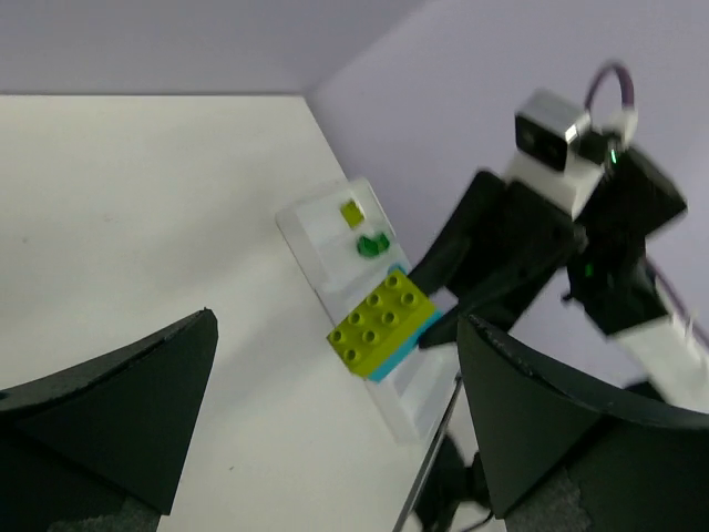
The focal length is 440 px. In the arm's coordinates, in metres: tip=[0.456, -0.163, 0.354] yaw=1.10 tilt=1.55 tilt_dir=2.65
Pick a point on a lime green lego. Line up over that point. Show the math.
Lime green lego: at (392, 313)
Spot straight below the gripper: (15, 465)
Offset right in the picture: about 0.087 m
Offset up in the picture: about 0.060 m
Picture right, in the arm's axes = (cos(yaw), sin(yaw)) = (cos(1.10), sin(1.10)) = (0.454, 0.891)
Picture up, in the arm's axes = (-sin(yaw), cos(yaw)) = (-0.891, 0.454)
Move = offset right * picture right + offset up * picture up = 0.087 * (0.454, 0.891) + 0.060 * (-0.891, 0.454) = (-0.014, 0.105) m
Target = tip + move = (0.456, -0.163) + (-0.014, 0.105) = (0.442, -0.058) m
Distance to move = sqrt((-0.014)^2 + 0.105^2) = 0.106 m
Already lined up (within 0.02 m)? 0.106 >= 0.02, so no
